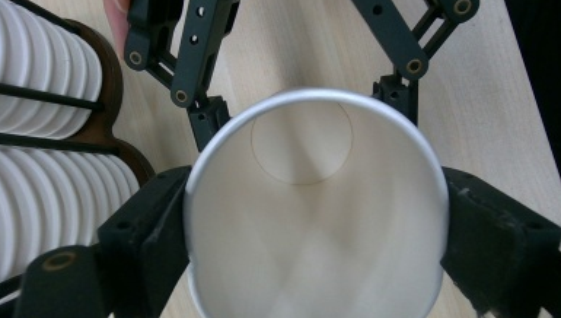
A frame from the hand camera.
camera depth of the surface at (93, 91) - 239 mm
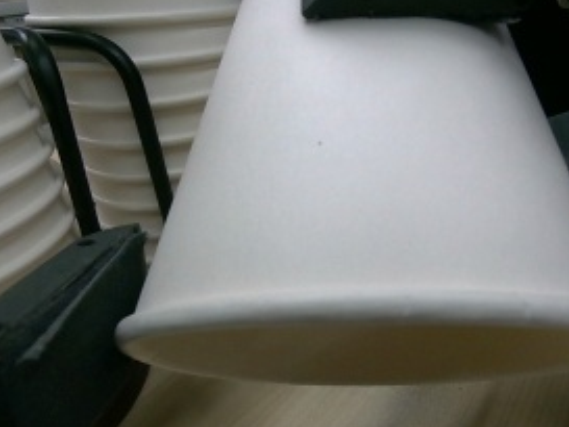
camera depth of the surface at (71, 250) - 96 mm
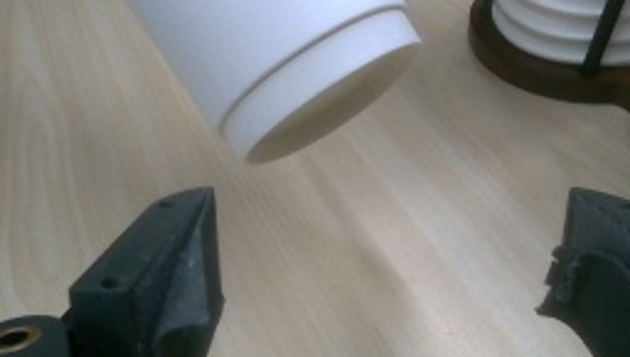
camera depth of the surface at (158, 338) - 66 mm
